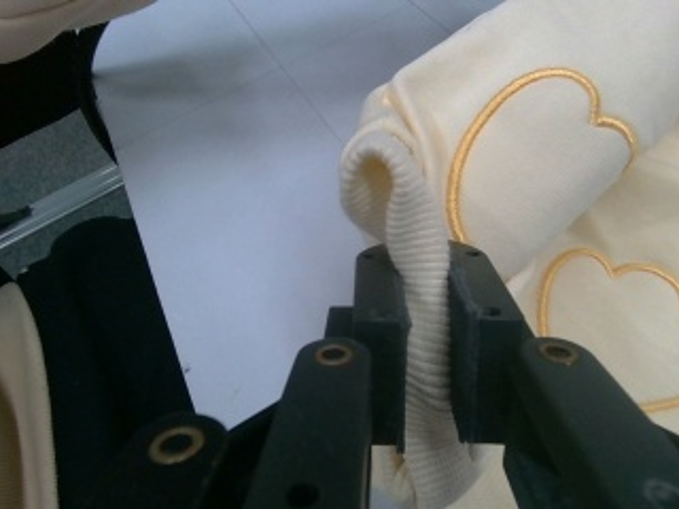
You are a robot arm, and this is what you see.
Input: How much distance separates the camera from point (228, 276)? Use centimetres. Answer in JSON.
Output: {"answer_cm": 21}
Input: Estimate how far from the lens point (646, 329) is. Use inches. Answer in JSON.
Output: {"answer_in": 6}
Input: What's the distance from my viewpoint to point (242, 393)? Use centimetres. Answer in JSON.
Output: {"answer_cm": 18}
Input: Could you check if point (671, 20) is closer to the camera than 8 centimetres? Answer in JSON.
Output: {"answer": false}
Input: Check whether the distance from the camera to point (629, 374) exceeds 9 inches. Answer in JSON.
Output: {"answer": false}
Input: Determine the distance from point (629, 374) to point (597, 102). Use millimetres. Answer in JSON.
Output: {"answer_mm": 91}
